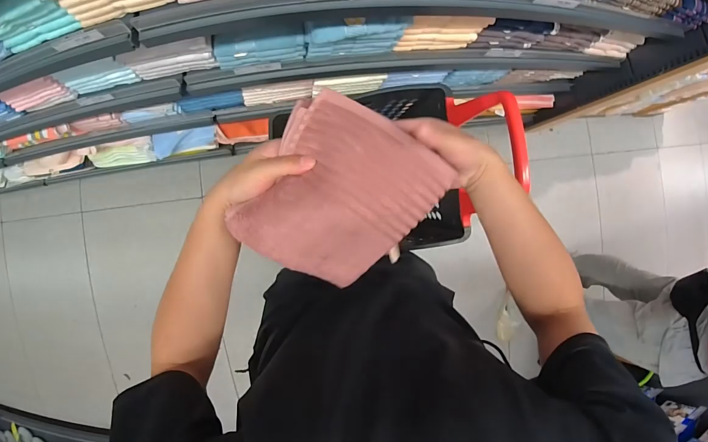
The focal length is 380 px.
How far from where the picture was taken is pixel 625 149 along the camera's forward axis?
72.66 inches

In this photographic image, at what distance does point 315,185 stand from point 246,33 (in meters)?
0.469

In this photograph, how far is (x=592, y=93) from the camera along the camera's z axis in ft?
3.633

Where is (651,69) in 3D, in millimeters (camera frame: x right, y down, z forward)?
(879, -431, 781)

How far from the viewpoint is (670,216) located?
1.921 metres

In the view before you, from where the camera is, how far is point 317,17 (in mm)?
630

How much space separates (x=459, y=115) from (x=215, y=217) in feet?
2.070

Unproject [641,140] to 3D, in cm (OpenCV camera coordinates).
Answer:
(190.8, -49.8, 192.0)

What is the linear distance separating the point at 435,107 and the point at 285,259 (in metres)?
0.718

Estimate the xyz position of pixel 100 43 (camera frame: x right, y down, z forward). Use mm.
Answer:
(-423, -277, 461)

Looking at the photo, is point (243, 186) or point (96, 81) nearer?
point (243, 186)

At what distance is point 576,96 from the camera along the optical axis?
3.976ft

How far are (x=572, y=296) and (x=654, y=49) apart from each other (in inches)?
37.50

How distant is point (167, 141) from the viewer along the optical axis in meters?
1.204

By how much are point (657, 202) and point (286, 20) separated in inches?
99.62

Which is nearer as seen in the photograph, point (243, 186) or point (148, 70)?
point (243, 186)

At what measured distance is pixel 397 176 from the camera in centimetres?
38.6

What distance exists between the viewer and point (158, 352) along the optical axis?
368mm

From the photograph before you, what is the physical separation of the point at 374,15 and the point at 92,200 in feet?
5.235

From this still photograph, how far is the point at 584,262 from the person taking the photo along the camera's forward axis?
142.8 centimetres
